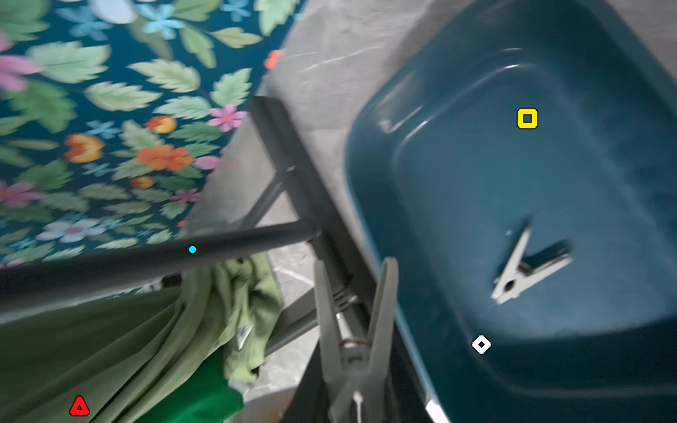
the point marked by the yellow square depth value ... 16.7 cm
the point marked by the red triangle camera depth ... 21.5 cm
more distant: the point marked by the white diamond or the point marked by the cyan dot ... The point marked by the white diamond
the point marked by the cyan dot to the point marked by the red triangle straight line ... 20.8 cm
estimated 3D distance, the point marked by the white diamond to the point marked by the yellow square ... 16.5 cm
